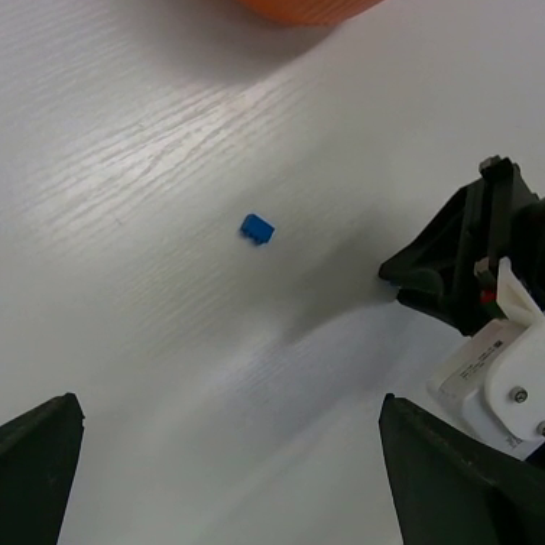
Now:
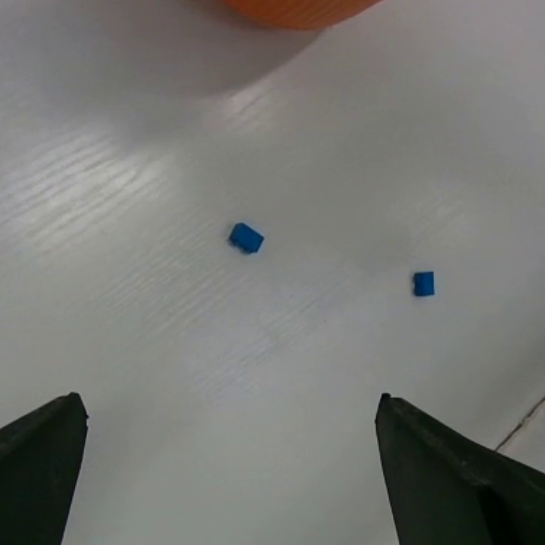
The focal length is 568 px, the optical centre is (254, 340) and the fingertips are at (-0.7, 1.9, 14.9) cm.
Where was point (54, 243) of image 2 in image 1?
[70, 231]
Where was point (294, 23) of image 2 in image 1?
[304, 19]
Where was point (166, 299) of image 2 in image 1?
[178, 288]
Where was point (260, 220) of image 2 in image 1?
[272, 211]
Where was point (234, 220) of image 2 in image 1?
[245, 211]
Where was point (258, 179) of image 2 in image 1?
[269, 172]
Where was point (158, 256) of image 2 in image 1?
[170, 246]
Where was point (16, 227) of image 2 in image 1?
[35, 215]
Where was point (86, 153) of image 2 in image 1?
[102, 146]
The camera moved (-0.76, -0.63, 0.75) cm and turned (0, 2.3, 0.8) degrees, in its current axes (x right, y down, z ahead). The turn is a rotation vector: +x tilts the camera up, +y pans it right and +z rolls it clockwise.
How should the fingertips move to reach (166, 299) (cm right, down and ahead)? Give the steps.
Same point in image 1: (178, 288)
Lens distortion: small
Corrected for the turn = (178, 288) rotated by (0, -2.3, -0.8) degrees = (154, 289)
Parallax in x = 154 - 166 = -12 px
Pixels from centre = 154 - 254 = -100 px
Depth = (focal length * move right - pixels from centre * move ahead) / parallax = (568 * (-0.76) - (-100) * 0.75) / (-12) = (-431.68 - (-75)) / (-12) = -356.68 / (-12) = 29.7 cm
Right of the camera = (x - centre x) * depth / focal length = (166 - 254) * 29.7 / 568 = -4.6 cm
Down from the camera = (y - centre y) * depth / focal length = (299 - 340) * 29.7 / 568 = -2.1 cm
From the fingertips = (right, down, depth) - fingertips = (-4.6, -2.1, 29.7) - (-0.7, 1.9, 14.9) = (-3.9, -4.0, 14.8) cm
Between the fingers? no
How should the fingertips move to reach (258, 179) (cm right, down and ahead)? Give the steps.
Same point in image 1: (269, 172)
Lens distortion: small
Corrected for the turn = (269, 172) rotated by (0, -2.3, -0.8) degrees = (244, 172)
Parallax in x = 244 - 258 = -14 px
Pixels from centre = 244 - 254 = -10 px
Depth = (focal length * move right - pixels from centre * move ahead) / parallax = (568 * (-0.76) - (-10) * 0.75) / (-14) = (-431.68 - (-7.5)) / (-14) = -424.18 / (-14) = 30.3 cm
Right of the camera = (x - centre x) * depth / focal length = (258 - 254) * 30.3 / 568 = 0.2 cm
Down from the camera = (y - centre y) * depth / focal length = (179 - 340) * 30.3 / 568 = -8.6 cm
From the fingertips = (right, down, depth) - fingertips = (0.2, -8.6, 30.3) - (-0.7, 1.9, 14.9) = (0.9, -10.5, 15.4) cm
Between the fingers? no
